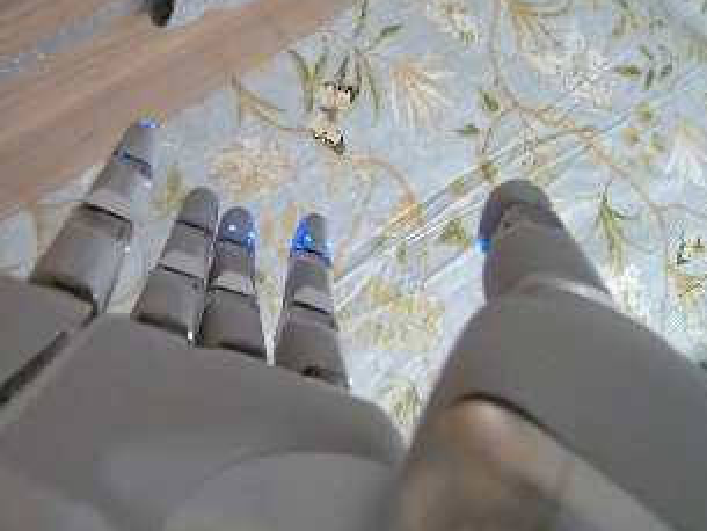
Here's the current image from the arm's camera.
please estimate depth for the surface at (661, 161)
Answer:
81.6cm
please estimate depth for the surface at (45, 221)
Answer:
48.2cm
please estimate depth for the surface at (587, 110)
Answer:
77.0cm
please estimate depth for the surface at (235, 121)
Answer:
56.7cm
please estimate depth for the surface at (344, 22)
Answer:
63.0cm
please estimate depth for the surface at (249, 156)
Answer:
57.0cm
